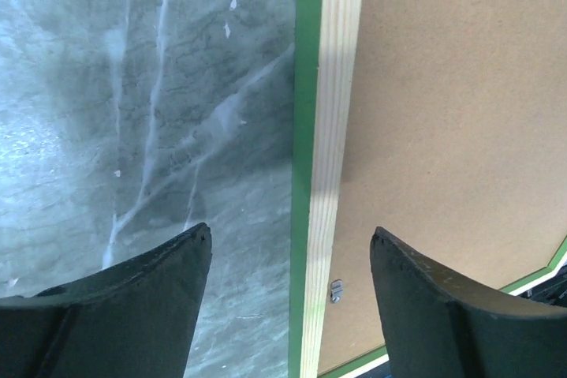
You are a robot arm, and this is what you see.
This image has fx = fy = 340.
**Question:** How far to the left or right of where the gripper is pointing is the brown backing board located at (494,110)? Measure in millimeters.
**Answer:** right by 115 mm

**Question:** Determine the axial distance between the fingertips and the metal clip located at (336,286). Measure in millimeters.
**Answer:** 13 mm

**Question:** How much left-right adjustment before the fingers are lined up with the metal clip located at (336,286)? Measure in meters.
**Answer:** right by 0.027 m

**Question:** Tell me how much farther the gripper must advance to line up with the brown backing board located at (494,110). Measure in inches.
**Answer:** 3.2 in

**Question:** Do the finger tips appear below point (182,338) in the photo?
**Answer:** no

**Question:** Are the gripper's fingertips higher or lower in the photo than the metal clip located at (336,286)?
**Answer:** higher

